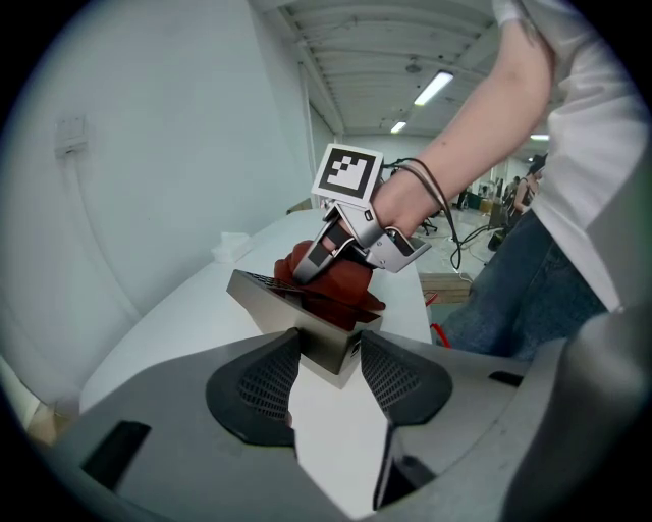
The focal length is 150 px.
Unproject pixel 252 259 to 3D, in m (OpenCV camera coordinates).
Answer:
(-0.225, 0.003, 0.424)

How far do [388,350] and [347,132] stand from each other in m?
5.73

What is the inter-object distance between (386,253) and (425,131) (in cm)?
585.6

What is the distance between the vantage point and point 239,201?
65.8 centimetres

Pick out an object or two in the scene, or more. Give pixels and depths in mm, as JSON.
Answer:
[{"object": "red cloth", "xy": [335, 281], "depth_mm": 206}]

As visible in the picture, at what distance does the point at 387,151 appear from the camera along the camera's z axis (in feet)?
13.44

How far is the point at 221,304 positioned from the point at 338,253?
0.27 m

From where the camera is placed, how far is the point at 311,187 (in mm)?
1695

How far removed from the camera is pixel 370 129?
3881mm

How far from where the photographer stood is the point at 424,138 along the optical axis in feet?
11.88

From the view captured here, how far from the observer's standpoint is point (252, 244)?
0.48 metres

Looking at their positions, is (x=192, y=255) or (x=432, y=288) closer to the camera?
(x=192, y=255)

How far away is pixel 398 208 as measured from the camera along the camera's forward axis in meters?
0.16

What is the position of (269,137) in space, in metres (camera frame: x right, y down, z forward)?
(-0.391, -0.804, 0.822)

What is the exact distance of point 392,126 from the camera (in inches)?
142.14

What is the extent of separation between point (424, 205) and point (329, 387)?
0.748ft

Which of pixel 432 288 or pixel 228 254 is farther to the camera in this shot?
pixel 432 288

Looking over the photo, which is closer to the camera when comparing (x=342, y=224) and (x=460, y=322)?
(x=342, y=224)
